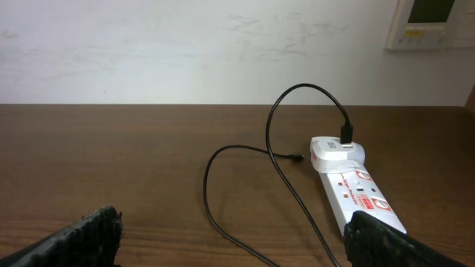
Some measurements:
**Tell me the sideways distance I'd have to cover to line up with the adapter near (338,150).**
5.6 in right.

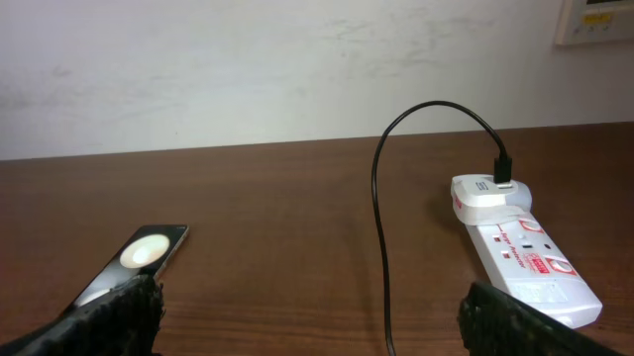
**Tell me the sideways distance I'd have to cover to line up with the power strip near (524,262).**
7.2 in right.

